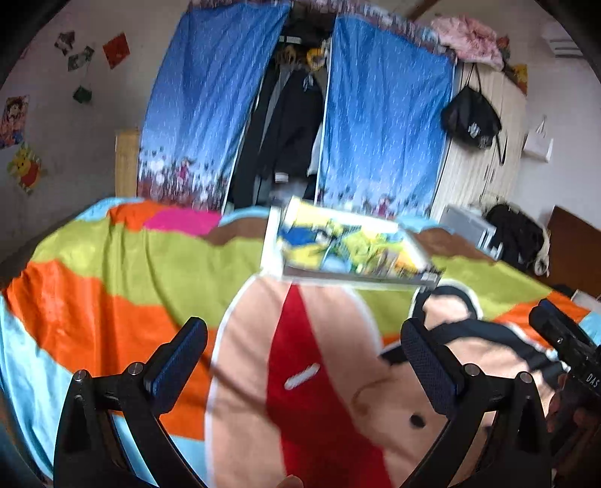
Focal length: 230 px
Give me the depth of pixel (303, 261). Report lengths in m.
I'd say 0.437 m.
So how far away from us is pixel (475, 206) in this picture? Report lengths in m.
It's about 1.079 m away.
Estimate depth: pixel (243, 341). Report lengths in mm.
312 mm, roughly.
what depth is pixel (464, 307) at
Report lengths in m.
Approximately 0.440 m.
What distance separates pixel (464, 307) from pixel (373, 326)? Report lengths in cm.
Looks like 27.2 cm.
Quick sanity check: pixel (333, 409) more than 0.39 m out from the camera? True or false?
False.
